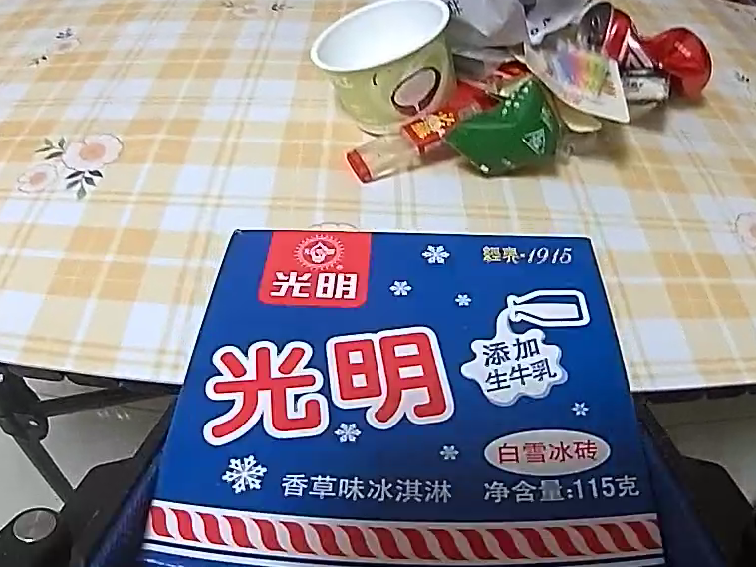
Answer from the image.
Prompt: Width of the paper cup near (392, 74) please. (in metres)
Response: 0.077 metres.

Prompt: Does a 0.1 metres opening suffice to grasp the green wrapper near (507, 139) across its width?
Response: Yes.

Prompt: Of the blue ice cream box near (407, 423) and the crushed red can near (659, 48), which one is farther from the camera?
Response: The crushed red can.

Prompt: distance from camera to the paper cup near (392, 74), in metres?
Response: 0.332 metres.

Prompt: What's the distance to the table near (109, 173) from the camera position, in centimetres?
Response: 33.0 centimetres.

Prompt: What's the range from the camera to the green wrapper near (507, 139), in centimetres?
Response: 33.4 centimetres.

